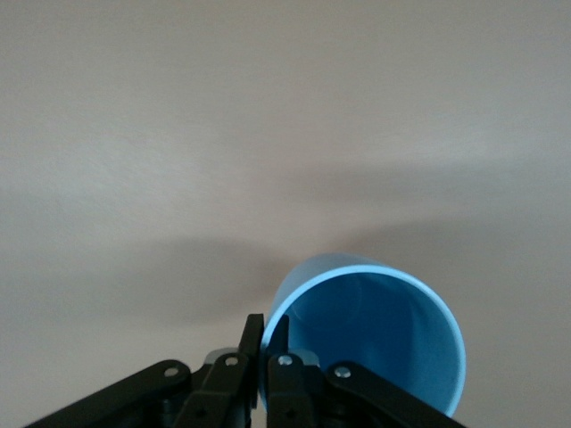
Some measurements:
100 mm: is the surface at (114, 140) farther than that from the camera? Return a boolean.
true

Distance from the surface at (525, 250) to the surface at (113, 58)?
385 mm

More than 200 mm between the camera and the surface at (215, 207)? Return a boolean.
true

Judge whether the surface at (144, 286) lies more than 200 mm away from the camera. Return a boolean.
true

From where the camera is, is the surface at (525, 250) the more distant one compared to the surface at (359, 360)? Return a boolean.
true

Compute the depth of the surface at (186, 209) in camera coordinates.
287 mm

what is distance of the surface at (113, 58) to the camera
272 mm

